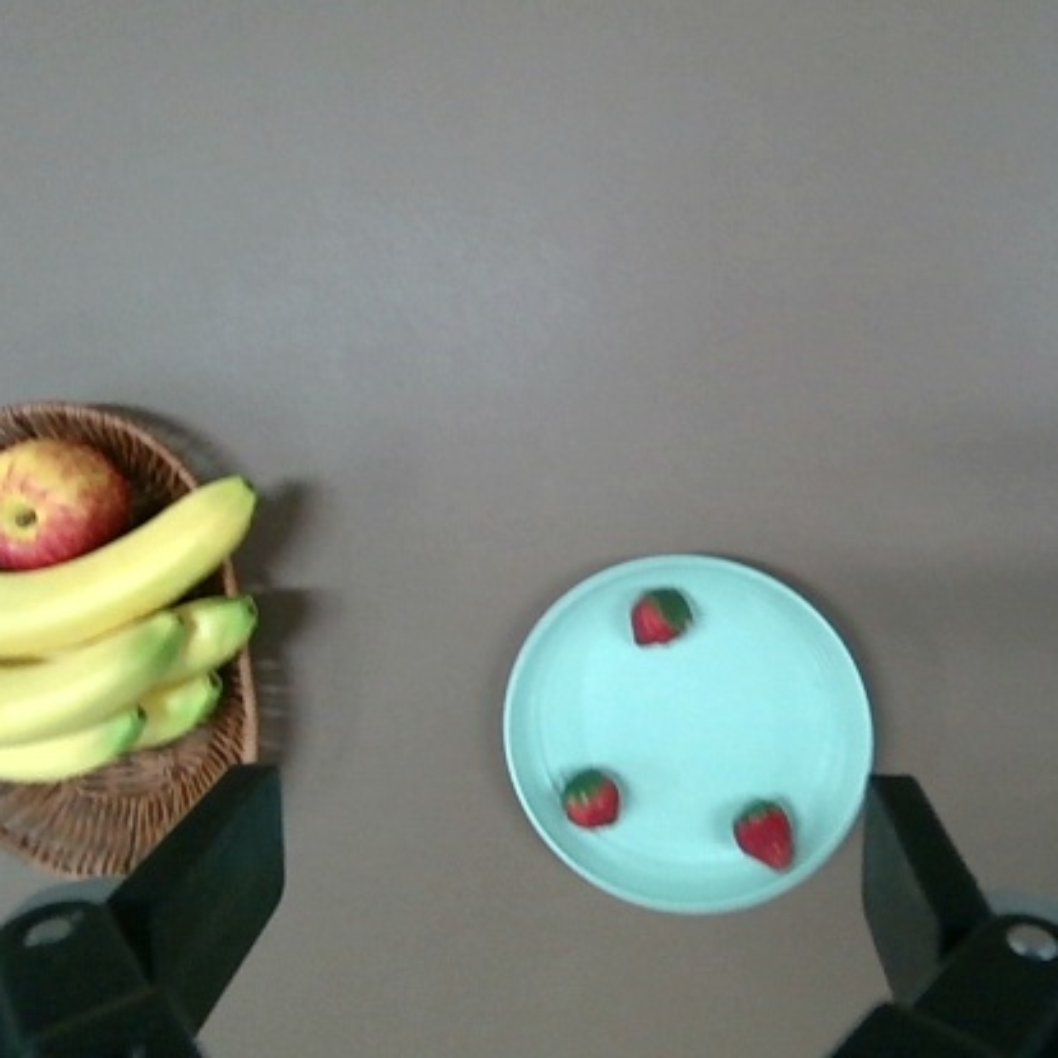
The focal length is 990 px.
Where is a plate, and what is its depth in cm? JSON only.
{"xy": [734, 714], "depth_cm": 55.2}
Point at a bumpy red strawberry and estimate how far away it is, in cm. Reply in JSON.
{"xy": [591, 801], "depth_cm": 54.7}
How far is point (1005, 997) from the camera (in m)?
0.095
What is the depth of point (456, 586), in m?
0.566
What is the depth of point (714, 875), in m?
0.554
